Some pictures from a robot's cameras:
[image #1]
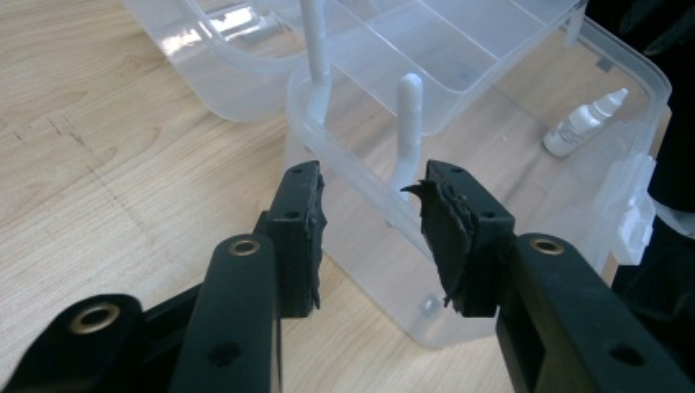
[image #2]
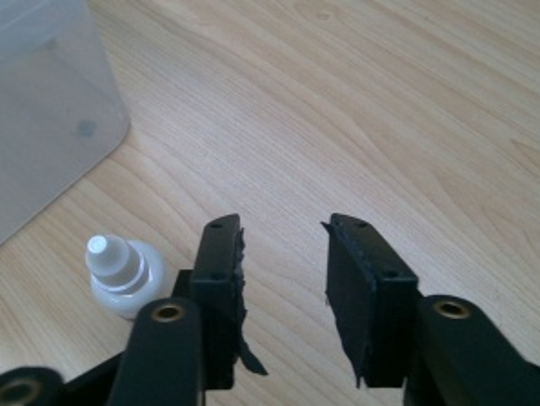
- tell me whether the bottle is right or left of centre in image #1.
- Right
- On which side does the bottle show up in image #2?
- Left
